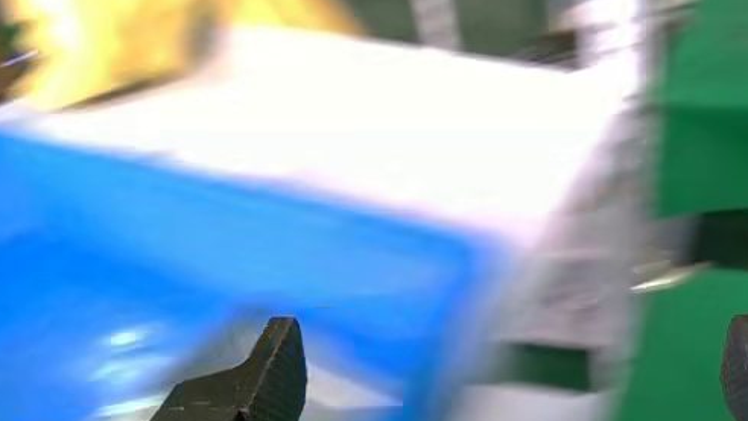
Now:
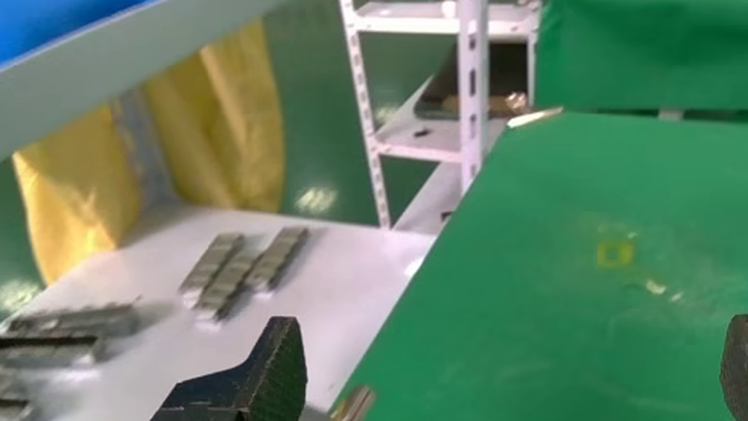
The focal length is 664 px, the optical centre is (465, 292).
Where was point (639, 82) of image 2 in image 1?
out of view
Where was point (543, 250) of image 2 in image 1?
out of view
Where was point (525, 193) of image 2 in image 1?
[684, 382]
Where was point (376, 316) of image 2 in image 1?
out of view
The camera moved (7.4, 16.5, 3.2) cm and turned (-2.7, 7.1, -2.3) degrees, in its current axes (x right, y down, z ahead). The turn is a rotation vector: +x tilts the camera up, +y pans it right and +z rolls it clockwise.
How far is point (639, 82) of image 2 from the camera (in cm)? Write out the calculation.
Same point in image 1: out of view, so can't triangulate
Depth by eye ≈ 135.0 cm
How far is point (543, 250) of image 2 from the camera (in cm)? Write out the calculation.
Same point in image 1: out of view, so can't triangulate
Depth by eye ≈ 58.2 cm
